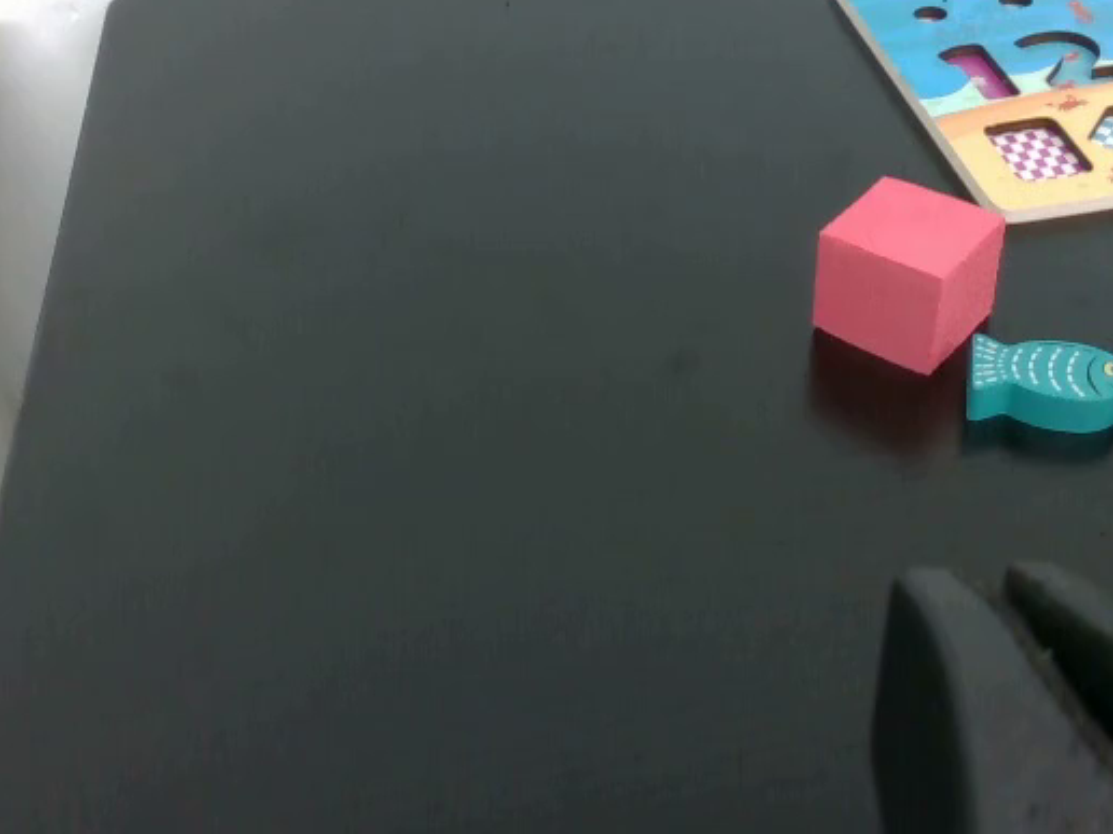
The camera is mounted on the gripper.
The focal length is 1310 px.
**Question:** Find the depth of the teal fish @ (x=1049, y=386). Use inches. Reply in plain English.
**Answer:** The camera is separated from the teal fish @ (x=1049, y=386) by 11.8 in.

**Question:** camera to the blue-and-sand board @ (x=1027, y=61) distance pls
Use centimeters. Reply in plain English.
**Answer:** The distance from the camera to the blue-and-sand board @ (x=1027, y=61) is 43.3 cm.

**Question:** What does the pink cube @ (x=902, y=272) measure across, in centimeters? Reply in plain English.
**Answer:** A grasp on the pink cube @ (x=902, y=272) requires a jaw opening of about 4.7 cm.

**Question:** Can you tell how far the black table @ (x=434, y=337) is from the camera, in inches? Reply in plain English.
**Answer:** In this image, the depth of the black table @ (x=434, y=337) is roughly 13.9 in.

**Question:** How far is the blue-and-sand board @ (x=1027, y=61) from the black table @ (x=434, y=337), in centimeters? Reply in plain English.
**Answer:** Going straight from the blue-and-sand board @ (x=1027, y=61) to the black table @ (x=434, y=337) covers 22.6 cm.

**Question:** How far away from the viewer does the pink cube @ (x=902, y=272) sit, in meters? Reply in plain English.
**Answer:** Seen from the camera, the pink cube @ (x=902, y=272) lies at a depth of 0.313 m.

